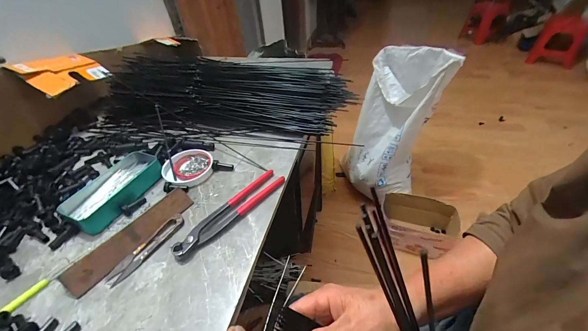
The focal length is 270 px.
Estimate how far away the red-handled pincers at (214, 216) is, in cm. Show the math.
Edges: (175, 258), (283, 176)
Real size across the view ≈ 20.6 cm
Size in the image = √((283 − 175)² + (258 − 176)²) = 136 px
Depth = focal length × real size / size in the image = 270 × 20.6 / 136 = 40.9 cm
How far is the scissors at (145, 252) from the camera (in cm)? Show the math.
Edges: (105, 285), (182, 217)
Real size across the view ≈ 14.4 cm
Size in the image = √((182 − 105)² + (285 − 217)²) = 103 px
Depth = focal length × real size / size in the image = 270 × 14.4 / 103 = 37.7 cm
